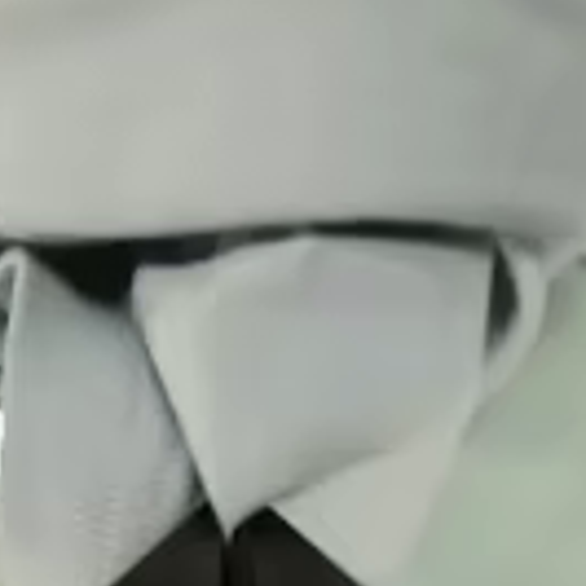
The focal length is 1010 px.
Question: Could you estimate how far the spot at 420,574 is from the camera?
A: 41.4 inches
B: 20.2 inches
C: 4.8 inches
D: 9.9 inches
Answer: D

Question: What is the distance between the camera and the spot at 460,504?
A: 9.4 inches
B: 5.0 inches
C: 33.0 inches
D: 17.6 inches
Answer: A

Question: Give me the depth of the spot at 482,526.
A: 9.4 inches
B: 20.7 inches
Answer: A

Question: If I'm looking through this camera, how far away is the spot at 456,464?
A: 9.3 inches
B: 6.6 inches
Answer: A

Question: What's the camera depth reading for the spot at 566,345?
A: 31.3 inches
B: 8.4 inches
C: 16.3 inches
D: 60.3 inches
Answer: B

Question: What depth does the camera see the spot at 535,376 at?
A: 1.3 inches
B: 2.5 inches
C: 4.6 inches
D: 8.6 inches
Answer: D

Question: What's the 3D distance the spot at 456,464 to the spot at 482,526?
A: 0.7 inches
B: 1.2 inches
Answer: A

